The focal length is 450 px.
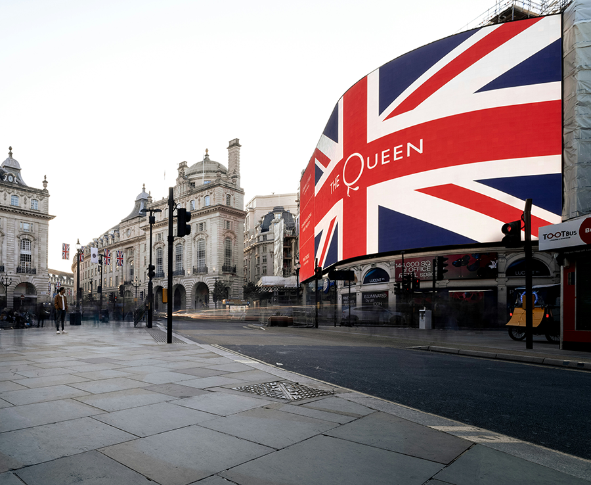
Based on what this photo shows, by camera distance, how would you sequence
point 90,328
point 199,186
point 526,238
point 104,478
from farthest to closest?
point 199,186 → point 90,328 → point 526,238 → point 104,478

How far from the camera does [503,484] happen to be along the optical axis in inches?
115

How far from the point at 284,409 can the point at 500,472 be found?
7.58 ft

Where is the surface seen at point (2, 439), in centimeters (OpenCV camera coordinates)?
(-236, 159, 363)

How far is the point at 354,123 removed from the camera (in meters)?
40.7

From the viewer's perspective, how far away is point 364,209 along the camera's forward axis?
126 ft

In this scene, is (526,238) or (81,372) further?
(526,238)

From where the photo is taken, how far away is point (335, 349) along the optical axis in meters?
12.2

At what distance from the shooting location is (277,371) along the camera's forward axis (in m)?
7.66

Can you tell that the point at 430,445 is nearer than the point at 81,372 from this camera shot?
Yes

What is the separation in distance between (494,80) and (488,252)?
1239cm

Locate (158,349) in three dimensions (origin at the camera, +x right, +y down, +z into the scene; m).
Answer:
(-3.41, 2.66, 11.23)

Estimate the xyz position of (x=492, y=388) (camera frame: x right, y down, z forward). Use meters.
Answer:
(2.83, 2.10, 6.47)

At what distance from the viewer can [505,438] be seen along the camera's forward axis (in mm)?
3969

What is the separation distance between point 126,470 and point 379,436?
6.75 ft

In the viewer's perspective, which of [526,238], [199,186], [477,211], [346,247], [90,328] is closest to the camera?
[526,238]

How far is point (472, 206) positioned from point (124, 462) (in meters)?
32.1

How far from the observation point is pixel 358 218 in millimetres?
39062

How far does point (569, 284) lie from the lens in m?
13.4

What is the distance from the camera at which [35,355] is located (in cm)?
976

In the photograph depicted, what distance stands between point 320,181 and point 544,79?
2410 cm

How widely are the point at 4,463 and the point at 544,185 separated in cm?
3307
